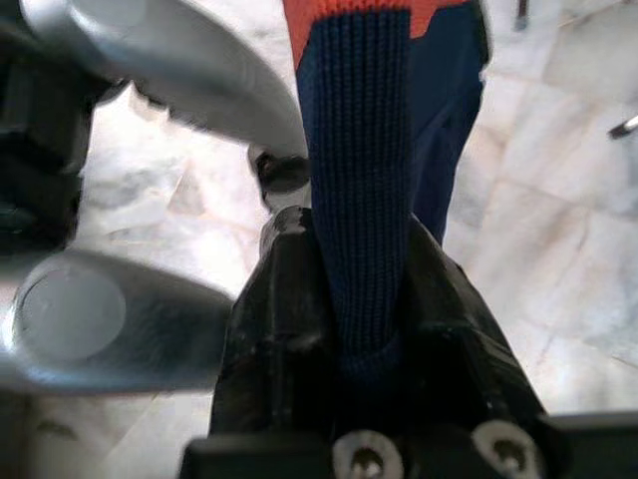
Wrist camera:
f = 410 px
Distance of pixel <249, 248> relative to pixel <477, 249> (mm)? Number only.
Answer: 505
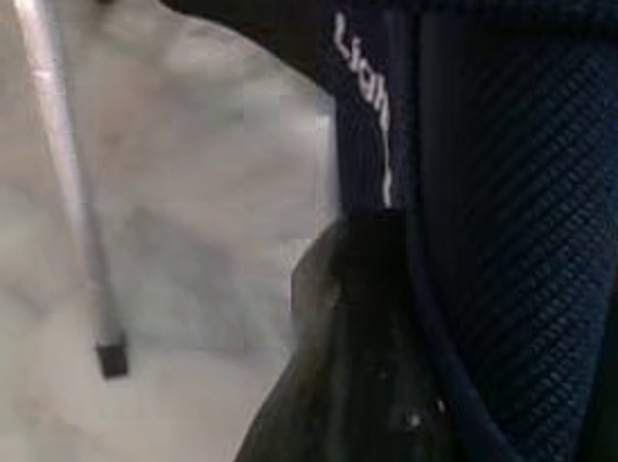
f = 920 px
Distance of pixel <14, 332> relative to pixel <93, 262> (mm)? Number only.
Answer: 121
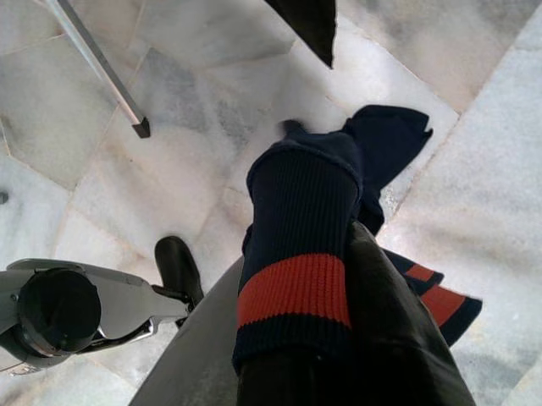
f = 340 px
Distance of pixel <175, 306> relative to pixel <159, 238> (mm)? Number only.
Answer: 169
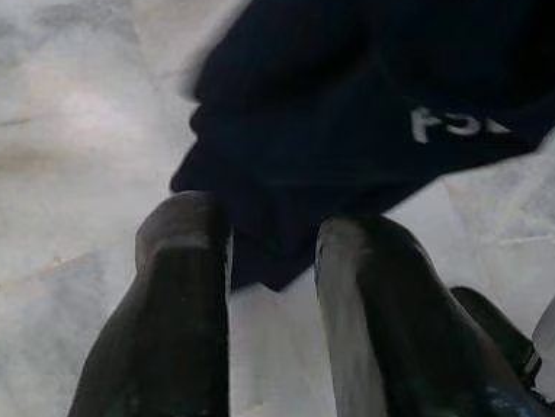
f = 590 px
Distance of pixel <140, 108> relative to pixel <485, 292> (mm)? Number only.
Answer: 506
